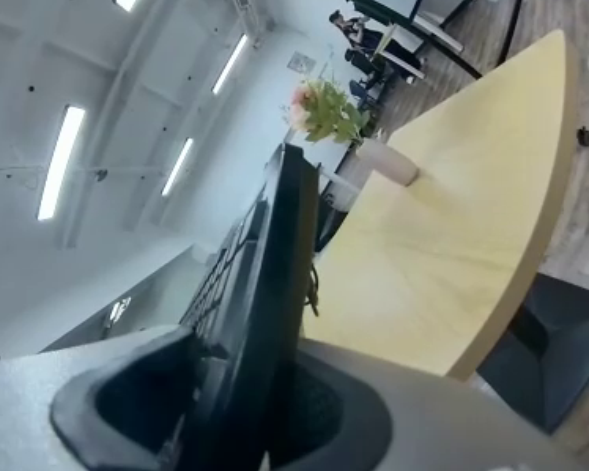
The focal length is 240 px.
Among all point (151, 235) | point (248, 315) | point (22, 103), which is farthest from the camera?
point (151, 235)

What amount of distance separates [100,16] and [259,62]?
354.7 cm

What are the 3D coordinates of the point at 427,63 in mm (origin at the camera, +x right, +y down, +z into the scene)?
(2036, -2303, 2861)

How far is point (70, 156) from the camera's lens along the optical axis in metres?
1.517

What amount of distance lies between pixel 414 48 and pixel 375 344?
485.6cm

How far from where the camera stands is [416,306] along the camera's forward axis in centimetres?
31.0

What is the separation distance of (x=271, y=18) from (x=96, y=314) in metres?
6.719

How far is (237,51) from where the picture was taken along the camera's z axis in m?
3.503

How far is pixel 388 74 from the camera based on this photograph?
4.218m

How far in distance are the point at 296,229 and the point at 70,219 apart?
13.272 feet

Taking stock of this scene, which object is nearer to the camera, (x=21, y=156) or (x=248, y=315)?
(x=248, y=315)

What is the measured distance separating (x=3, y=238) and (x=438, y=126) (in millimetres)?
4093

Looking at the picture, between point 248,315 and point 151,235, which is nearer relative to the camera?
point 248,315

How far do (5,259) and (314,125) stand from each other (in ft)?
13.665

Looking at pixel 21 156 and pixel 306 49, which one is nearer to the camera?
pixel 21 156

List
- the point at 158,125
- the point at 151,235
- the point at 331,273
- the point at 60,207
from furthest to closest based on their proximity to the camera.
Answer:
the point at 151,235, the point at 158,125, the point at 60,207, the point at 331,273

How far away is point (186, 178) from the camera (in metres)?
4.786

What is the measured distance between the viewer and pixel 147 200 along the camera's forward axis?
4.114 m

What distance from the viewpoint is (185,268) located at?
16.077ft

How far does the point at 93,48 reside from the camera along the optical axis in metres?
1.593

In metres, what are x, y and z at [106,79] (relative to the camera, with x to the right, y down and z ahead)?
(-2.309, -2.031, 2.025)

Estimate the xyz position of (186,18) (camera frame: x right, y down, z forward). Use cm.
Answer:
(-141.3, -331.0, 248.7)

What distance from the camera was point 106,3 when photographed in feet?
4.472
